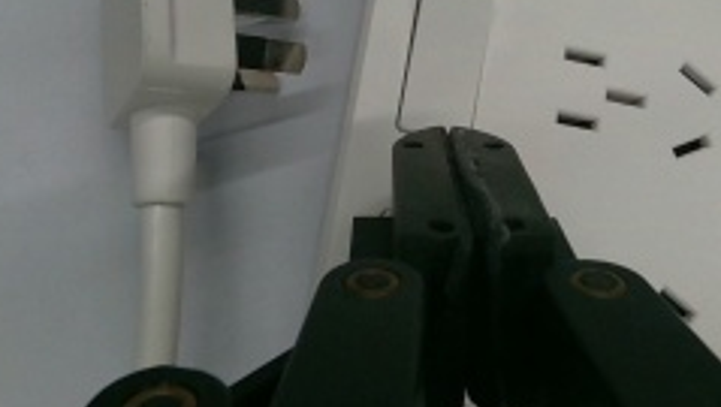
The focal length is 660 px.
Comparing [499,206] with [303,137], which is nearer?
[499,206]

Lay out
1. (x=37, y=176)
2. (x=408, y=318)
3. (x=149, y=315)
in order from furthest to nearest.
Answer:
(x=37, y=176) → (x=149, y=315) → (x=408, y=318)

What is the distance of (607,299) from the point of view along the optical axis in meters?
0.07

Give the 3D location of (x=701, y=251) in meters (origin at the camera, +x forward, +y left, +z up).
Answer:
(0.119, -0.064, -0.009)

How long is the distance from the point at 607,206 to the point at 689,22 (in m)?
0.04

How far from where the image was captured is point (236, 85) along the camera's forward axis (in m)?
0.14

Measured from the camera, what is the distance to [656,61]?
0.402 ft

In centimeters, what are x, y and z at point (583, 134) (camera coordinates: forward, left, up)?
(12.0, -4.2, 1.3)

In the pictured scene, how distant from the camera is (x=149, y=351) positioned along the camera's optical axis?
114mm

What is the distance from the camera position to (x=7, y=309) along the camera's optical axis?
13.4 cm

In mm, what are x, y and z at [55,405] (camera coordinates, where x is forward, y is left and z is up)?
(133, 59, -39)

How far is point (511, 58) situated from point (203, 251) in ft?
0.24

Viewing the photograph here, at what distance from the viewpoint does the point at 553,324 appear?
7.1 centimetres

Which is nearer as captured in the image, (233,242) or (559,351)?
(559,351)

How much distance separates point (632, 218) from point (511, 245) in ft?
0.18

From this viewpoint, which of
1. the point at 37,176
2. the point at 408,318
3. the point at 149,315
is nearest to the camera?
the point at 408,318

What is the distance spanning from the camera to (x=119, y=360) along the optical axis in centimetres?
13.5

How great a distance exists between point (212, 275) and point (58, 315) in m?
0.03

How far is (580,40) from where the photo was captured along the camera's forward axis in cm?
12.2

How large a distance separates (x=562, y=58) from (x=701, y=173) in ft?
0.11

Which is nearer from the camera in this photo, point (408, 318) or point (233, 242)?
point (408, 318)

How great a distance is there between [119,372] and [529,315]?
9.2 centimetres

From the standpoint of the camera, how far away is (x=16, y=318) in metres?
0.13
